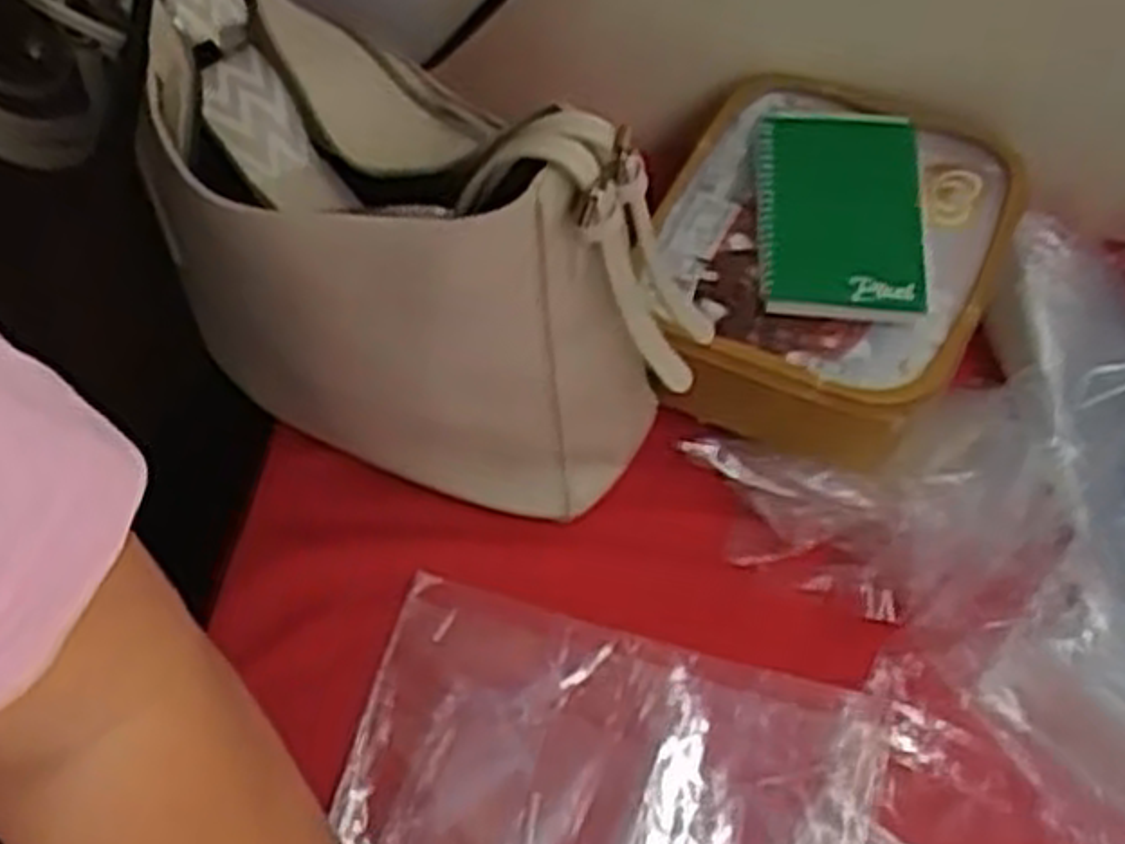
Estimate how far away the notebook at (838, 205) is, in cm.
68.1
